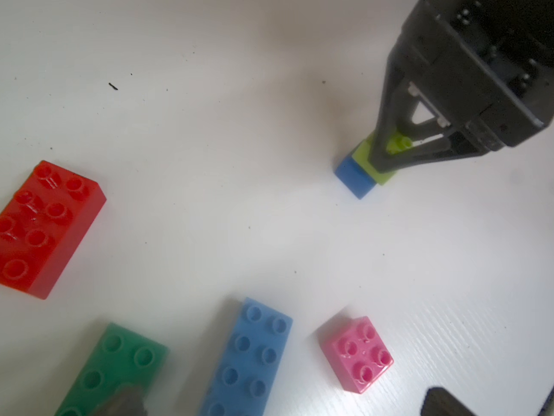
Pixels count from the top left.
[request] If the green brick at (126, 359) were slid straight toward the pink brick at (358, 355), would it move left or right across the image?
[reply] right
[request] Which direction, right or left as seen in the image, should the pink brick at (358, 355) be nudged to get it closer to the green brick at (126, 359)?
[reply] left
